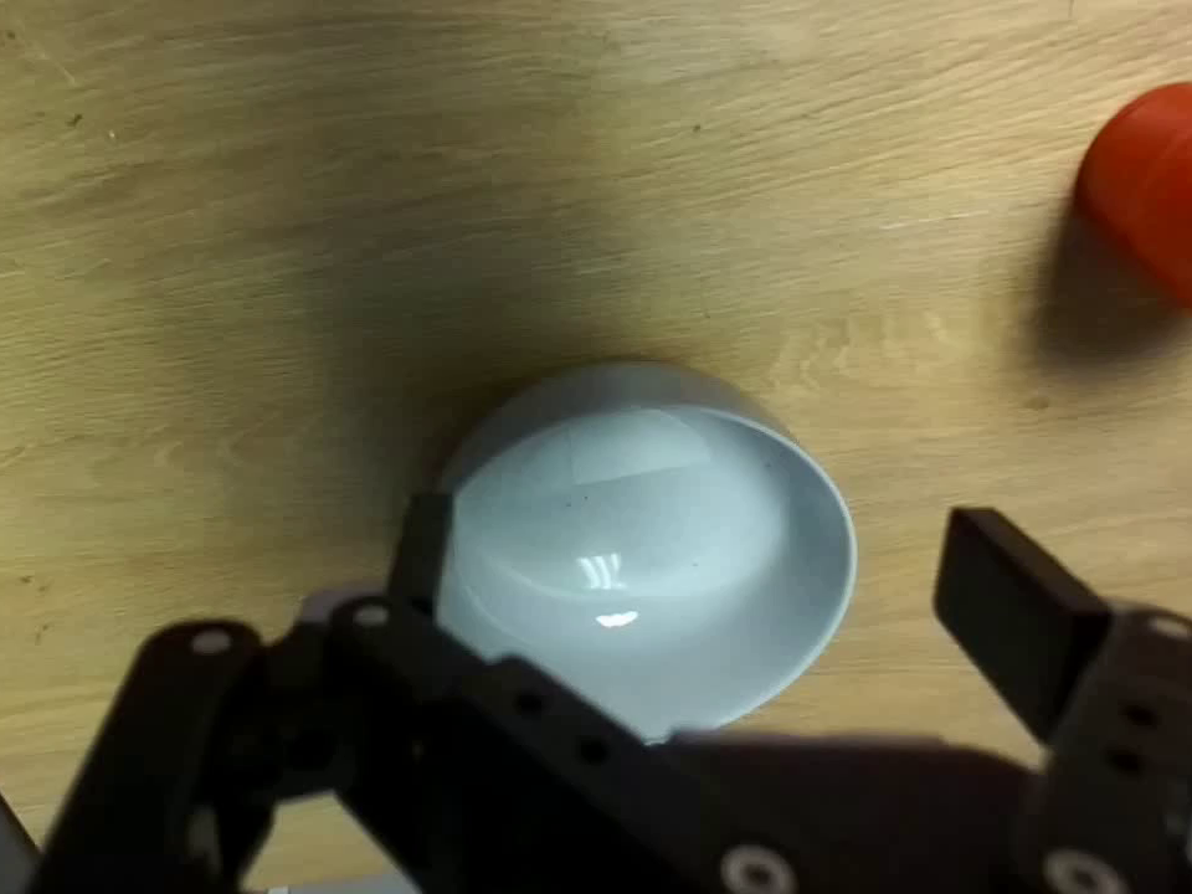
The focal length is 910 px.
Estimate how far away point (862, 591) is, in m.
0.456
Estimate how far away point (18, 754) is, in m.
0.481
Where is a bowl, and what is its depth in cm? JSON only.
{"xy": [657, 535], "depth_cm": 42.0}
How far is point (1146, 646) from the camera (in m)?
0.111
